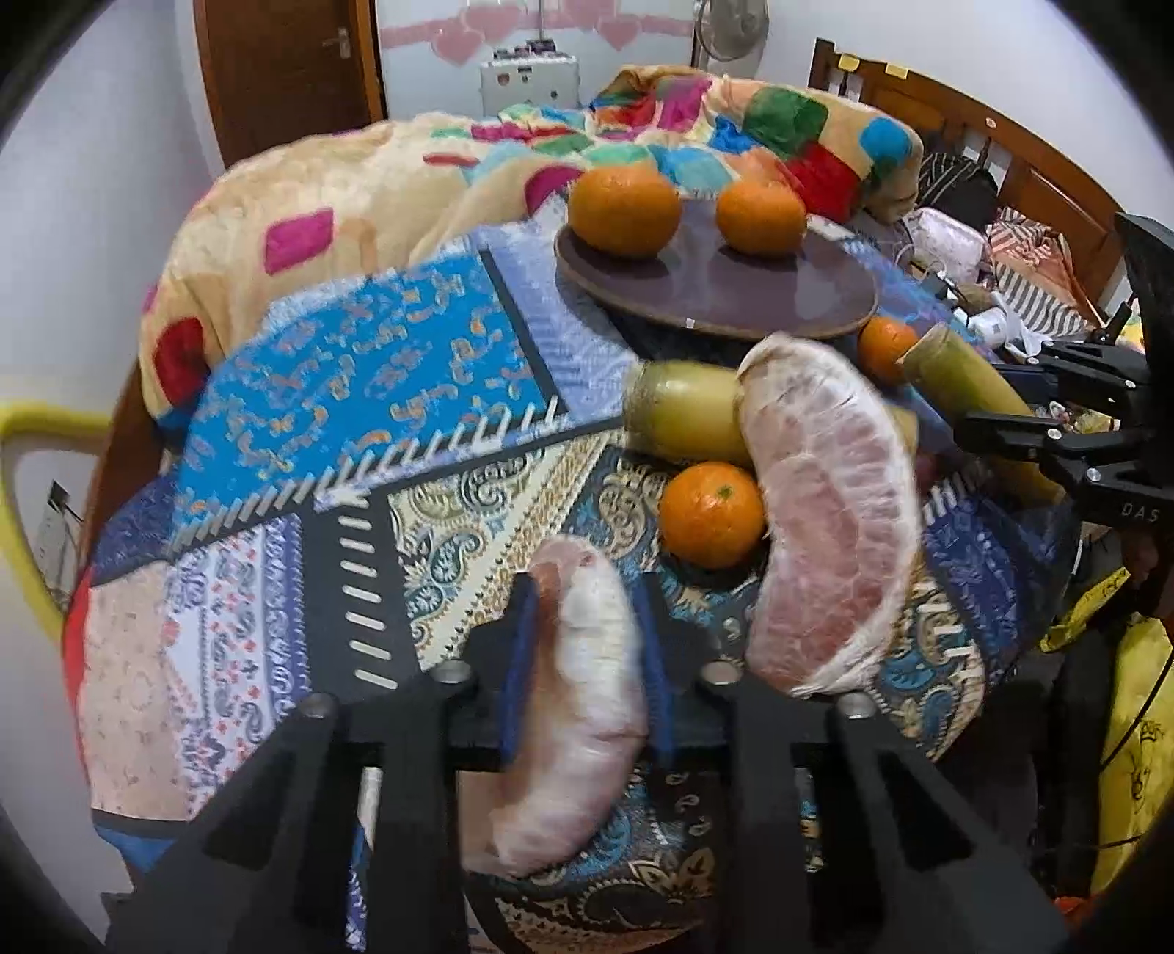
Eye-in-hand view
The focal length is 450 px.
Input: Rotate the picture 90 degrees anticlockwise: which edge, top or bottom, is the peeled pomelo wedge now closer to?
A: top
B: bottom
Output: A
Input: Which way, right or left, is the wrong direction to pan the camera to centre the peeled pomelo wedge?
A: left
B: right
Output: A
